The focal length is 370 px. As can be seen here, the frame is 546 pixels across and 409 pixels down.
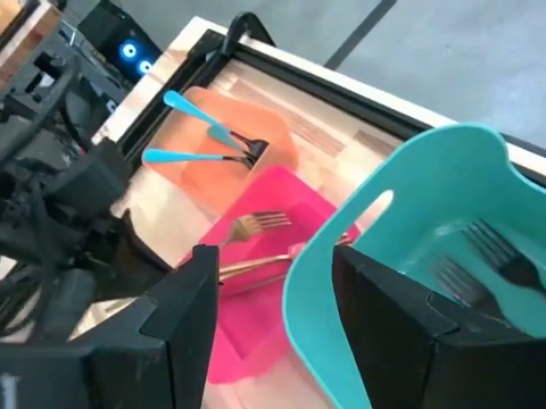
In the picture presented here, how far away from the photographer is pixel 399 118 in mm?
390

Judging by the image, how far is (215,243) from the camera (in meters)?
0.382

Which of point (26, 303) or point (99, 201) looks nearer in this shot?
point (99, 201)

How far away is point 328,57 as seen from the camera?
168.0cm

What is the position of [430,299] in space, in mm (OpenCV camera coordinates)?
(31, 19, 76)

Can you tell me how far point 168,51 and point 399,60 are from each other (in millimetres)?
1092

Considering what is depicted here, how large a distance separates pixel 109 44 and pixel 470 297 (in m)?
1.955

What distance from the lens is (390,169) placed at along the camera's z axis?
0.260 meters

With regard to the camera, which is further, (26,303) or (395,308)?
(26,303)

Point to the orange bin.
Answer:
(267, 143)

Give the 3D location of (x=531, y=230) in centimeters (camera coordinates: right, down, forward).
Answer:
(19.2, 1.9, 28.6)

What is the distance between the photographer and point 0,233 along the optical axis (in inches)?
9.28

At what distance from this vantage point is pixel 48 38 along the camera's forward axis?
1280mm

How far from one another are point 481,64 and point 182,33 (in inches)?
43.37

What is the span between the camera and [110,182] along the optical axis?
0.824 feet

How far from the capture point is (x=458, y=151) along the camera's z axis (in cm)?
25.9

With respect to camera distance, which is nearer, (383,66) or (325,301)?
(325,301)

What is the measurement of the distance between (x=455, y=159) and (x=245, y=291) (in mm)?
248
